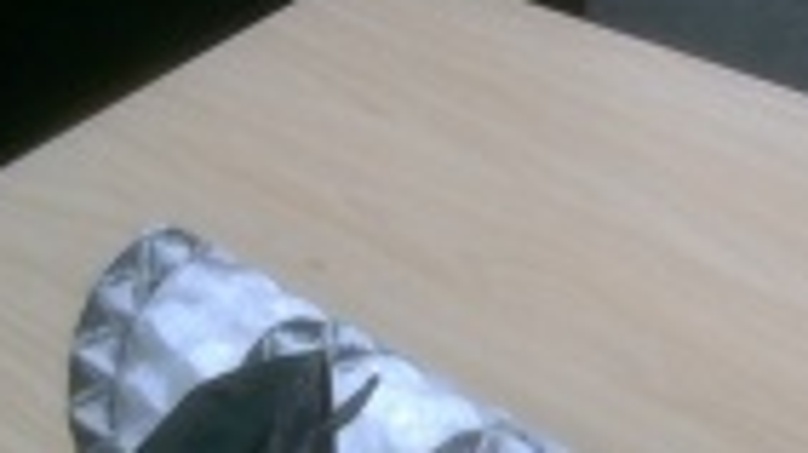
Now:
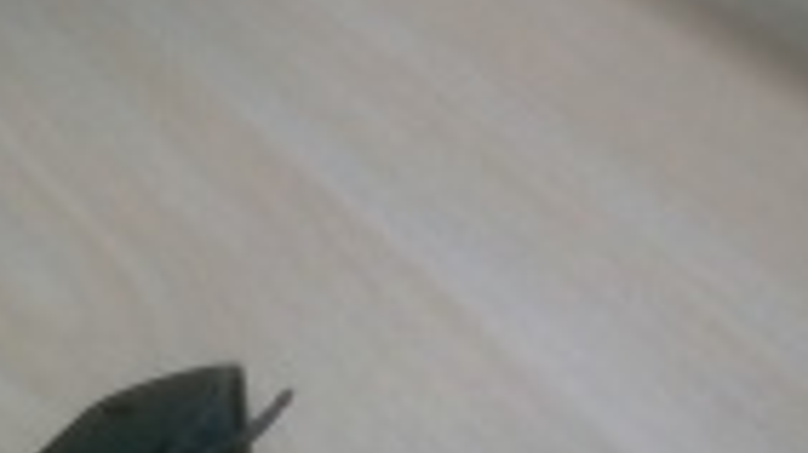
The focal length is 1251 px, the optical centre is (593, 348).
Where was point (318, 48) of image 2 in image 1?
out of view
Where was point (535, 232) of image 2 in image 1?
out of view
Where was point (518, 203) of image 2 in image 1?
out of view
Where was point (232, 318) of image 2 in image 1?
out of view
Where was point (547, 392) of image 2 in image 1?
out of view
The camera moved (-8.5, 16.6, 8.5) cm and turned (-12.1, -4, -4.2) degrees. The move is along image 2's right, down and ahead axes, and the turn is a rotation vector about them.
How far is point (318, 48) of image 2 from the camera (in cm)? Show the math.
Same point in image 1: out of view, so can't triangulate
Depth ≈ 24.0 cm
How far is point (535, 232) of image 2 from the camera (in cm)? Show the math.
Same point in image 1: out of view, so can't triangulate
Depth ≈ 20.8 cm
